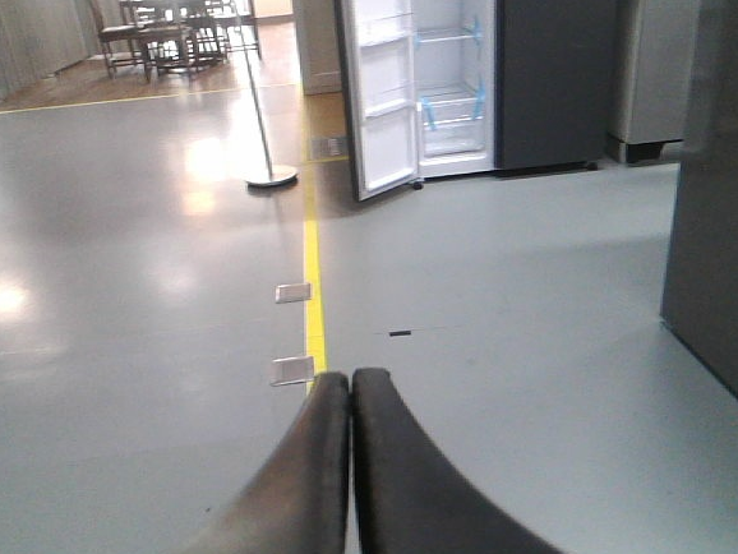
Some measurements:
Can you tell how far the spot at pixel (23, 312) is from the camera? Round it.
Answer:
The spot at pixel (23, 312) has a depth from the camera of 2.13 metres.
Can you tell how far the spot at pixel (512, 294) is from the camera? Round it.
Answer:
The spot at pixel (512, 294) has a depth from the camera of 1.95 metres.
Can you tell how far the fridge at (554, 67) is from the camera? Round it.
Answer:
The fridge at (554, 67) has a depth from the camera of 2.68 metres.
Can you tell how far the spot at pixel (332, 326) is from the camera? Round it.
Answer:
The spot at pixel (332, 326) has a depth from the camera of 1.87 metres.
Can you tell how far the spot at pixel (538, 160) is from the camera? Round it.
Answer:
The spot at pixel (538, 160) has a depth from the camera of 2.86 metres.
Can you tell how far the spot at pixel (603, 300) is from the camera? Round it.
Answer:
The spot at pixel (603, 300) has a depth from the camera of 1.88 metres.
